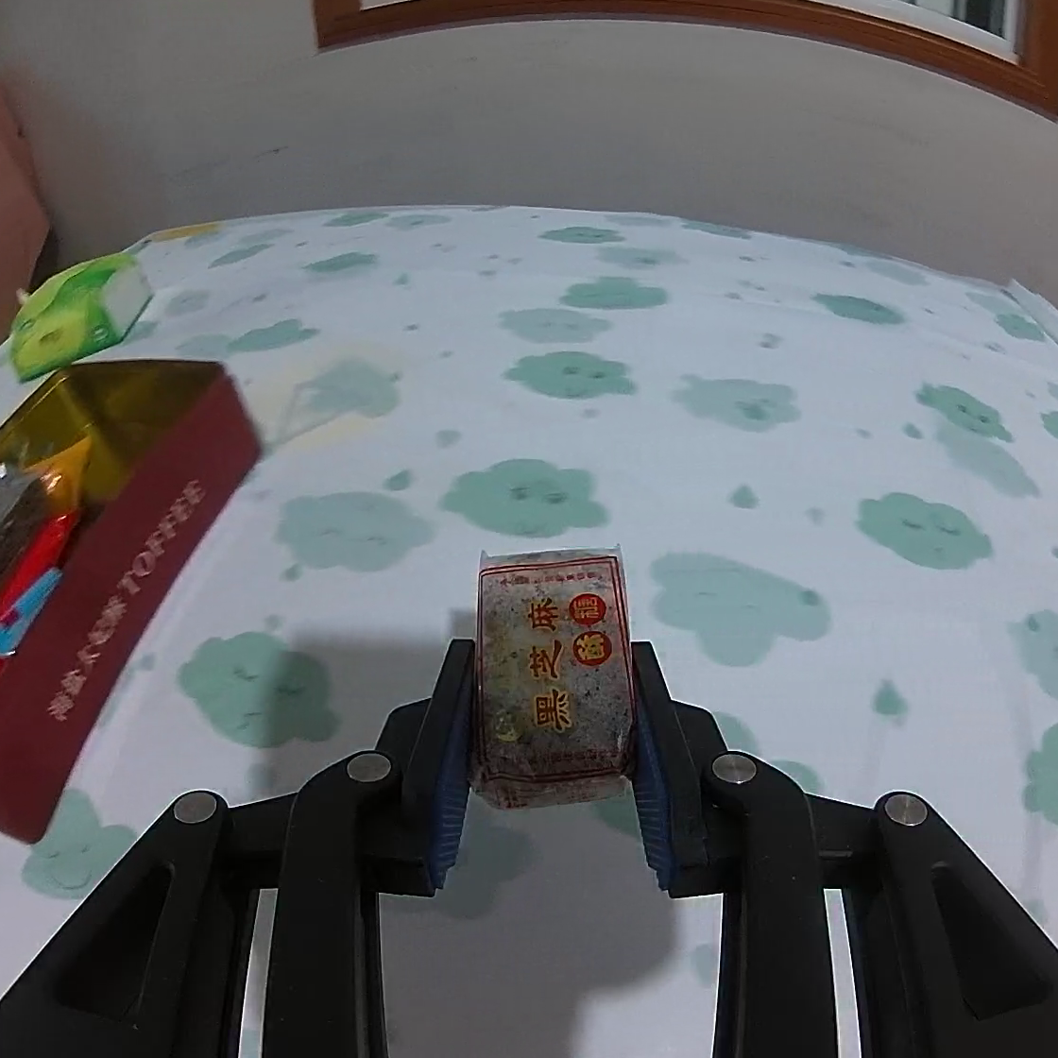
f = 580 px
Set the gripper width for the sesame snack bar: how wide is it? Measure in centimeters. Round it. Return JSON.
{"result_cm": 3}
